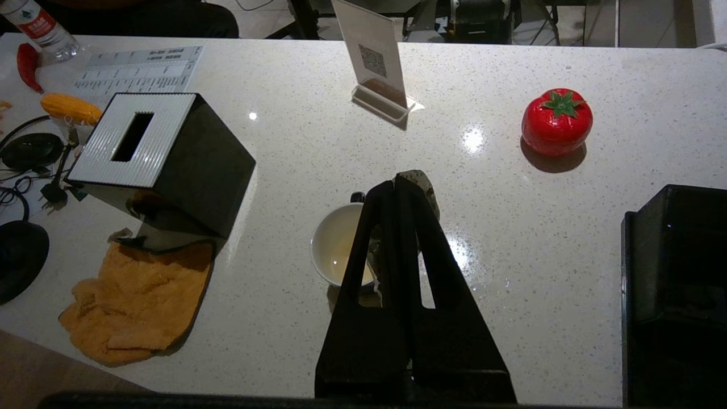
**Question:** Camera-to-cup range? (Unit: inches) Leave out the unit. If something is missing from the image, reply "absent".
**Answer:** 15.8

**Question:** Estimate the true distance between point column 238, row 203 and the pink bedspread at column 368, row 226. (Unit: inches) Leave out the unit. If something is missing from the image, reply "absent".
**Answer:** absent

